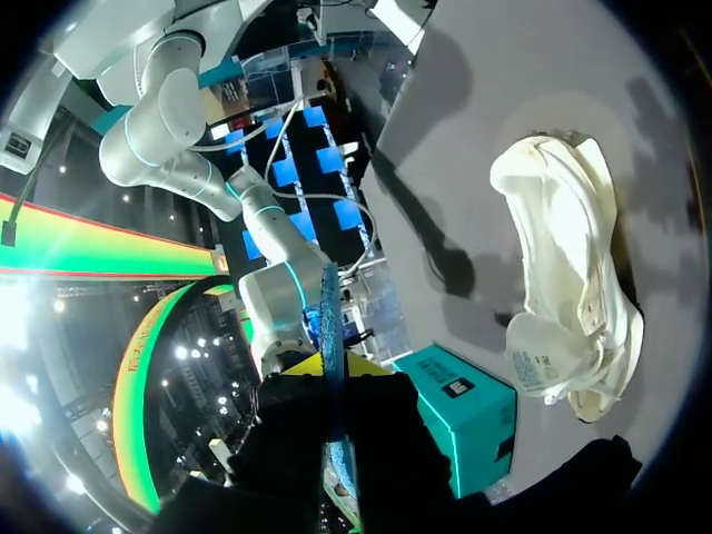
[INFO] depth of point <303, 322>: 416 mm
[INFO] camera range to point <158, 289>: 4320 mm
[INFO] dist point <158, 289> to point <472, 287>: 6177 mm
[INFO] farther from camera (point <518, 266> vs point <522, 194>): point <518, 266>
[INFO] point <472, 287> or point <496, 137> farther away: point <472, 287>
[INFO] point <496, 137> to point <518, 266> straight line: 175 mm
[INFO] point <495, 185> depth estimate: 143 mm
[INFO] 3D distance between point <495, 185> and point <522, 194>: 29 mm
